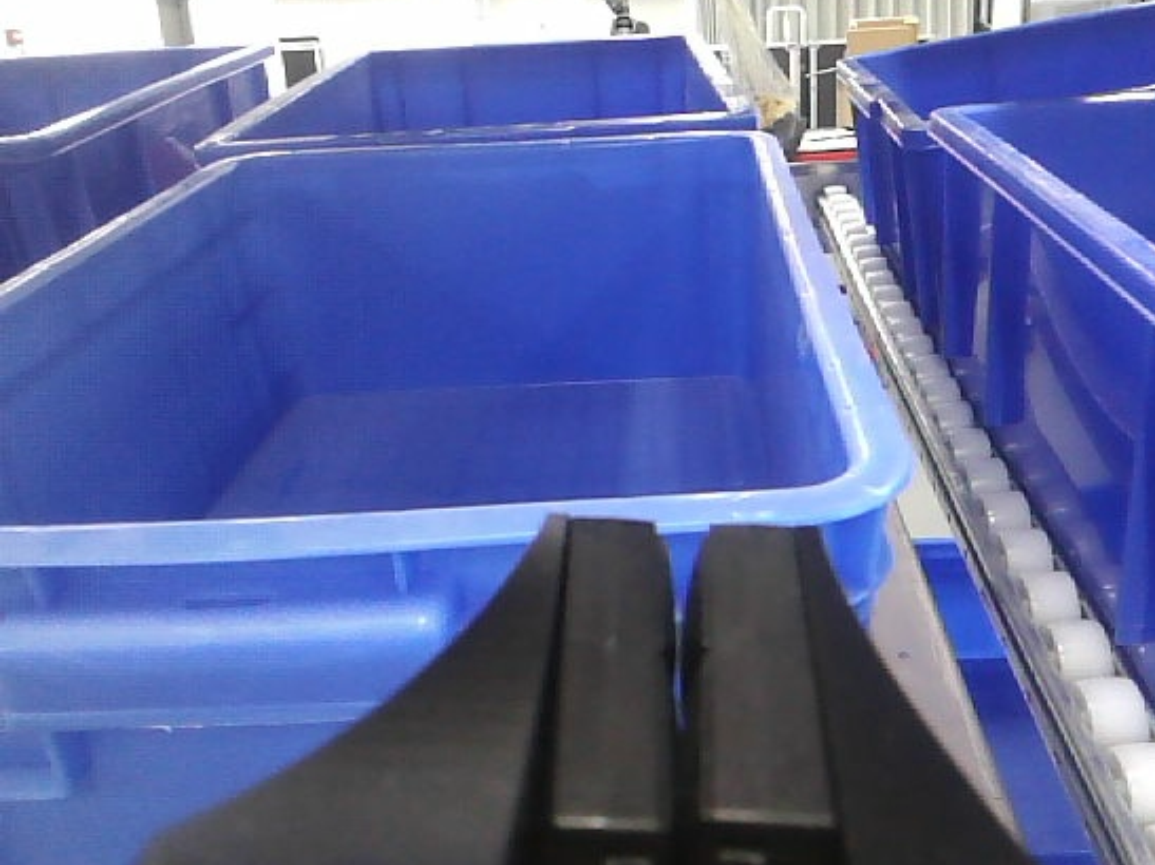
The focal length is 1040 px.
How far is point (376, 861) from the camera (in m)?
0.060
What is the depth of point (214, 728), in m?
0.247
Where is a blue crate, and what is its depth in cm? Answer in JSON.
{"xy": [626, 83], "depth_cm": 109.6}
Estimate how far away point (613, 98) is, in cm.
109.9
